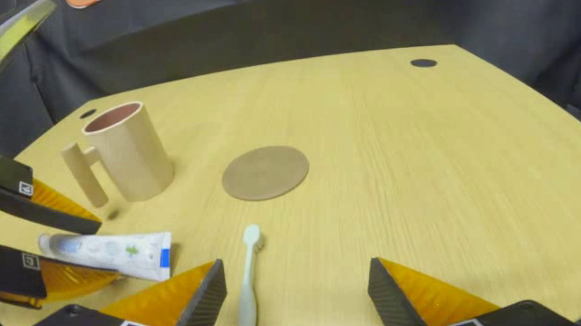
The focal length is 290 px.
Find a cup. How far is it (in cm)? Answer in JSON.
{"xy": [120, 134], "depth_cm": 23.7}
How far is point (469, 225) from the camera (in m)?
0.183
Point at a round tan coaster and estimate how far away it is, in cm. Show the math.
Position in the image: (265, 172)
Opposite edges: (223, 183), (309, 162)
Size in the image = √((309 − 223)² + (183 − 162)²) = 89 px
Real size ≈ 9.0 cm
Depth = focal length × real size / size in the image = 290 × 9.0 / 89 = 29.3 cm
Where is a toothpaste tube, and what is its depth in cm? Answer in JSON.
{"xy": [136, 254], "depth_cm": 18.4}
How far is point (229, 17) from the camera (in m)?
0.612
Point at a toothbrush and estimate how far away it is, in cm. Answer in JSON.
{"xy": [253, 229], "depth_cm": 20.8}
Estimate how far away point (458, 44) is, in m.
0.587
